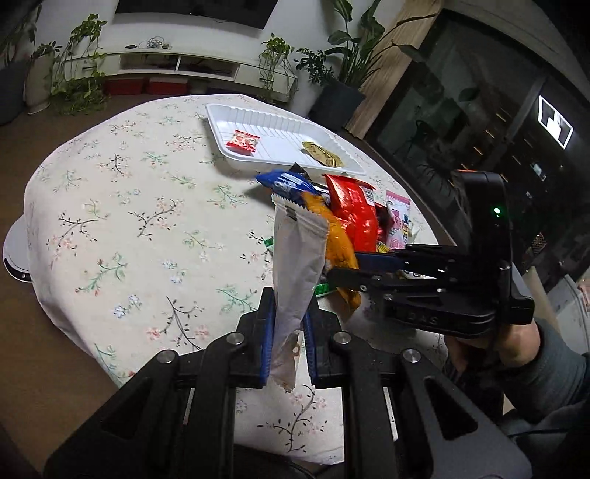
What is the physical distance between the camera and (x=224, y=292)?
0.174m

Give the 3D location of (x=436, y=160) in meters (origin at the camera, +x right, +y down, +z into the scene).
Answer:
(1.824, -0.946, 2.258)

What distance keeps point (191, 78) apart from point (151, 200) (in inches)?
74.29

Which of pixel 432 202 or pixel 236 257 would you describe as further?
pixel 432 202

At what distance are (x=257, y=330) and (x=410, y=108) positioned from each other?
3179mm

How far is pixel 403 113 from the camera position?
2331mm

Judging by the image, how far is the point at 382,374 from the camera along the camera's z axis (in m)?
0.064

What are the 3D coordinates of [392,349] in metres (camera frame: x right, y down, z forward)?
(0.108, 0.115, 0.196)

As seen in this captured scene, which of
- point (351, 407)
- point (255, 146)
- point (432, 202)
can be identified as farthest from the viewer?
point (432, 202)

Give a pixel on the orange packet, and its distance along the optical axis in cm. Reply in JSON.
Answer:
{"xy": [337, 243], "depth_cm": 20.2}

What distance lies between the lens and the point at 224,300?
16.8 cm

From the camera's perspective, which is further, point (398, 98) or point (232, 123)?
point (398, 98)

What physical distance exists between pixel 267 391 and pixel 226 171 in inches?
9.89

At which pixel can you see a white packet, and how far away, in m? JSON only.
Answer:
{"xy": [299, 265], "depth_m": 0.101}

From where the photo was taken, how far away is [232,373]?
0.216 ft

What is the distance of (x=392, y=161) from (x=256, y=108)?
94.62 inches

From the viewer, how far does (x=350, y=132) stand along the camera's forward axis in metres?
2.426

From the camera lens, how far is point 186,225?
0.200m

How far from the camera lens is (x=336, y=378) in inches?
2.65
